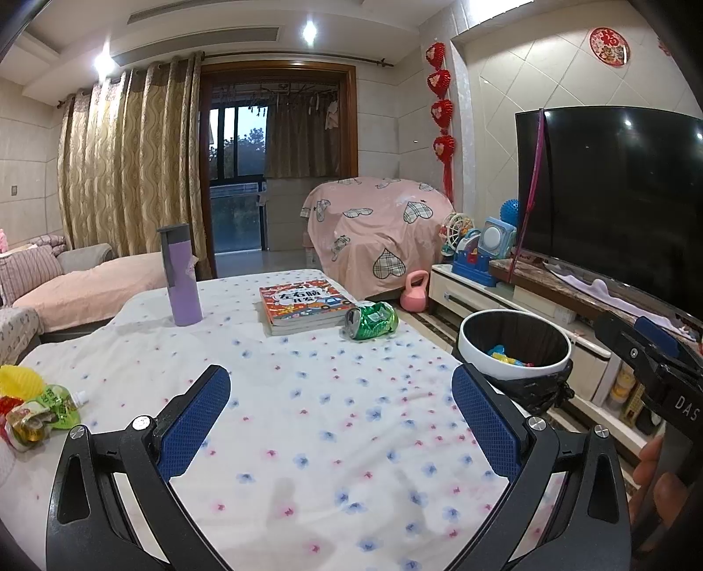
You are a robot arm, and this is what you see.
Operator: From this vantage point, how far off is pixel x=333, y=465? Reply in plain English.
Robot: The camera is separated from pixel x=333, y=465 by 8.5 in.
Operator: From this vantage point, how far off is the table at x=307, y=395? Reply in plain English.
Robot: The camera is separated from the table at x=307, y=395 by 12.5 in.
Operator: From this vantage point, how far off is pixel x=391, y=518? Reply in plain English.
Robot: The camera is separated from pixel x=391, y=518 by 6.2 in.
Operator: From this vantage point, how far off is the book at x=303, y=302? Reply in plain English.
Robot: The camera is separated from the book at x=303, y=302 by 20.8 in.
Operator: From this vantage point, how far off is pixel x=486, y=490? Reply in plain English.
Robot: The camera is separated from pixel x=486, y=490 by 6.5 in.
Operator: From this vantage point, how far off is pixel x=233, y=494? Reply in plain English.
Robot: The camera is separated from pixel x=233, y=494 by 6.9 in.
